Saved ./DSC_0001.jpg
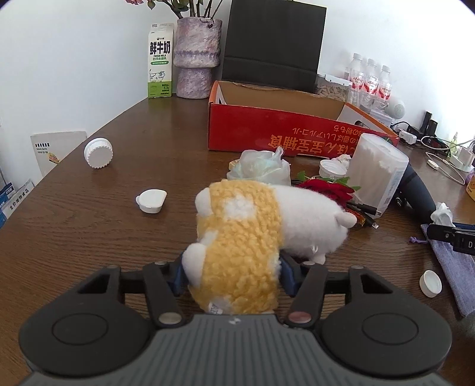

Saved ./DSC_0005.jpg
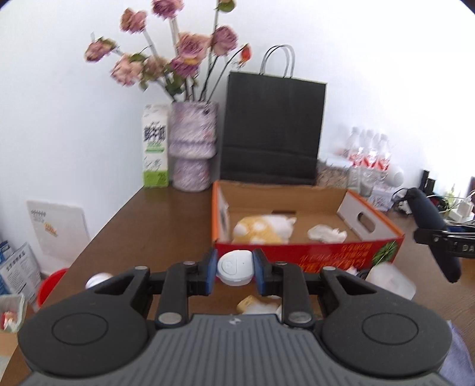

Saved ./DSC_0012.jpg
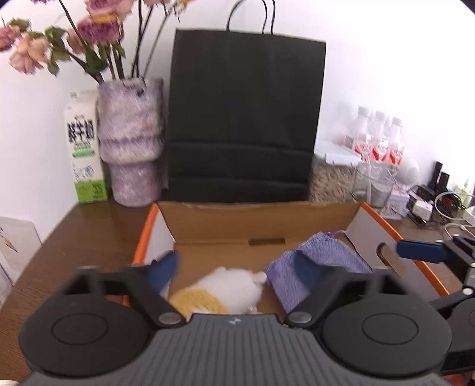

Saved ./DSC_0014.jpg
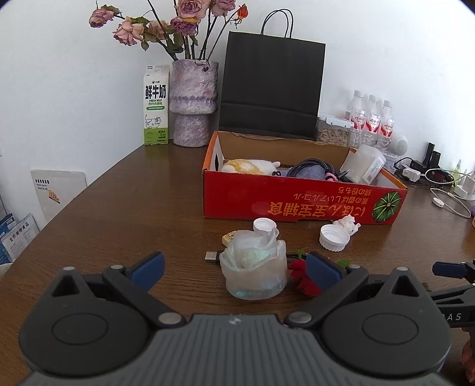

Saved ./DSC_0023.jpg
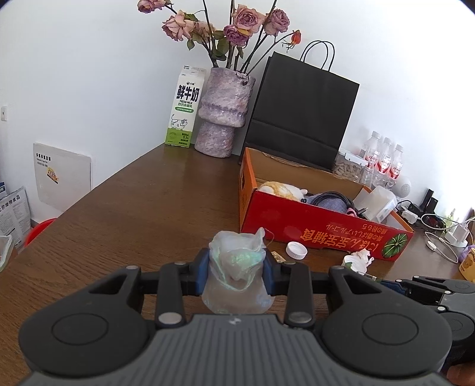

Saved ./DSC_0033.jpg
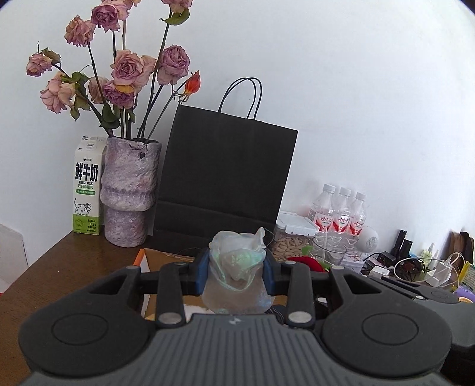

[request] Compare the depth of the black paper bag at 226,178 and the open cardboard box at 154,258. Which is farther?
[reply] The black paper bag
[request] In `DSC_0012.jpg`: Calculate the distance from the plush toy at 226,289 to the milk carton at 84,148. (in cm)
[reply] 37.4cm
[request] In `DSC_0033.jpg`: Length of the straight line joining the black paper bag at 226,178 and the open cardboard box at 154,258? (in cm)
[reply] 20.8cm
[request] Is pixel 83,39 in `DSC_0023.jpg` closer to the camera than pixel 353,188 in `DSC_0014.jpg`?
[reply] No
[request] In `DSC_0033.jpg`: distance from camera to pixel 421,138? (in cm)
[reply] 58.8cm
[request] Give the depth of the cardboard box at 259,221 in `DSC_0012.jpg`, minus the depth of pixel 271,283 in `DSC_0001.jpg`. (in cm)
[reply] 21.1cm
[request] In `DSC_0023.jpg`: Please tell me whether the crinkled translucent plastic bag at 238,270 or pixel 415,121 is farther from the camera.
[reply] Pixel 415,121
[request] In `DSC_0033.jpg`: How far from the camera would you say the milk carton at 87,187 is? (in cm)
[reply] 42.5cm
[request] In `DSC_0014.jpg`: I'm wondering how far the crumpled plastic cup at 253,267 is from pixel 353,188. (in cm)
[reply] 19.7cm
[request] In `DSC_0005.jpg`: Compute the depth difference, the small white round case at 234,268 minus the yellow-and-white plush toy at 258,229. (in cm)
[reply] -20.9cm
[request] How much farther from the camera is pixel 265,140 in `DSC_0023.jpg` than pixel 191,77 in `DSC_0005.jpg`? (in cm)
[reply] 12.5cm
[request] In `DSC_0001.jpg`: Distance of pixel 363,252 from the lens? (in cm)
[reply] 18.8cm
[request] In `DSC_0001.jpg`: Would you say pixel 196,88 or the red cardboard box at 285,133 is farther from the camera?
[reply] Pixel 196,88
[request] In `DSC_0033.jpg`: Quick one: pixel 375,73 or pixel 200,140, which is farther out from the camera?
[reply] Pixel 375,73
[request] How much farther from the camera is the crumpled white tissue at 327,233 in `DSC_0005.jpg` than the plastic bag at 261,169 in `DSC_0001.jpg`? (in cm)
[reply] 19.7cm
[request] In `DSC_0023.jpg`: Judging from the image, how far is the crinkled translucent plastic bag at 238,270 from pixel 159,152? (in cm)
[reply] 46.8cm
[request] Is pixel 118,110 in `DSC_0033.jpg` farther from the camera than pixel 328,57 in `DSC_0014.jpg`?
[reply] No
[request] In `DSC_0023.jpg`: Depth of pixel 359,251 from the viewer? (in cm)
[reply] 31.1cm
